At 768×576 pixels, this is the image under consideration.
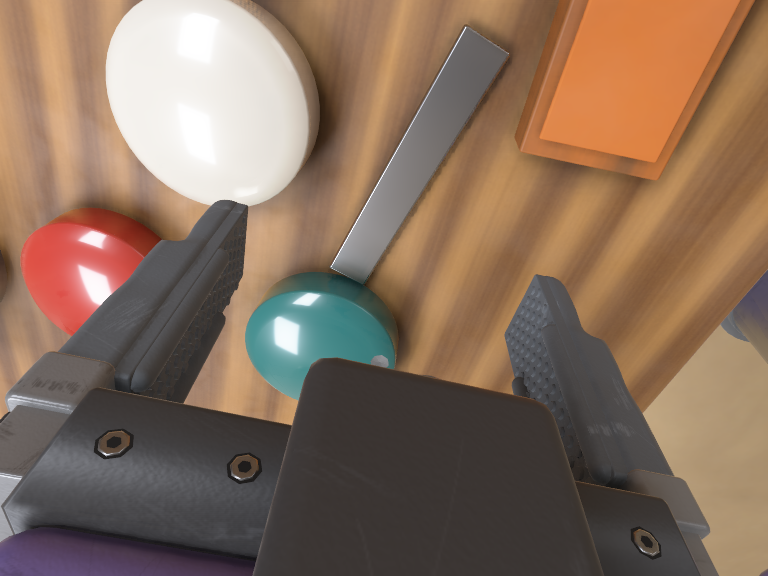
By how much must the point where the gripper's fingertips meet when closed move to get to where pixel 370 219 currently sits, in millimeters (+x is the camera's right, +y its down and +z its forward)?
(-10, -42, 159)

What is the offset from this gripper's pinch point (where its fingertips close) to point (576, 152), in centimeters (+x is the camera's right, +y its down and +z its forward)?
(10.5, -7.0, 9.8)

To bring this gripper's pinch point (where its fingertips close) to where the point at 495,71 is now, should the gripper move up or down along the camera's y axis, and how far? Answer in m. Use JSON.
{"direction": "up", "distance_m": 0.115}

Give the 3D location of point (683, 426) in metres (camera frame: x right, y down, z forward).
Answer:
(0.938, 0.434, 1.458)

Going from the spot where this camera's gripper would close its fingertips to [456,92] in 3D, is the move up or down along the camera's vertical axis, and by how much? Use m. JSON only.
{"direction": "up", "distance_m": 0.107}

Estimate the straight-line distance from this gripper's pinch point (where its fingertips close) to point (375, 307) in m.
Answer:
0.189

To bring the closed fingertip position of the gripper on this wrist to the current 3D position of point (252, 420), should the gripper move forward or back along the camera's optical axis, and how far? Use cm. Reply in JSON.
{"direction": "back", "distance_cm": 8.7}

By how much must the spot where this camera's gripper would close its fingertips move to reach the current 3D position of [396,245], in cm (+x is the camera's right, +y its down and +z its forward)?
(0.8, -2.6, 17.6)

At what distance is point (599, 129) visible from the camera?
245 mm

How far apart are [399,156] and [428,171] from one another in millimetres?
21

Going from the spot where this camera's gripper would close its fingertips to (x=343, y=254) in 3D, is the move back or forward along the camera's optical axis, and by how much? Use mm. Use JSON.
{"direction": "forward", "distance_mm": 178}

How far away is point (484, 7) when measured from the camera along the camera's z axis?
0.813 ft

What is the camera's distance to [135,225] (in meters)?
0.343

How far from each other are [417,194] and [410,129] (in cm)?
4.2

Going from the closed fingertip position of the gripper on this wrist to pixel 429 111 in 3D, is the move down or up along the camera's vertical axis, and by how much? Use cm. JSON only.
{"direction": "up", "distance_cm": 9.9}

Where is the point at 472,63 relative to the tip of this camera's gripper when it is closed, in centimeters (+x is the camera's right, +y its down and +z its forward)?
(4.8, -11.9, 9.9)

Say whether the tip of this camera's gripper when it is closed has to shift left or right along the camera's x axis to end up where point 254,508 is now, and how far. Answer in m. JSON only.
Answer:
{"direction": "left", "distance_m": 0.018}

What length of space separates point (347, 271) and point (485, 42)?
0.172 meters

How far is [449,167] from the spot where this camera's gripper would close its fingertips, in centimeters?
16.3

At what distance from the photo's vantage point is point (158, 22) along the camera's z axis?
23.6 centimetres
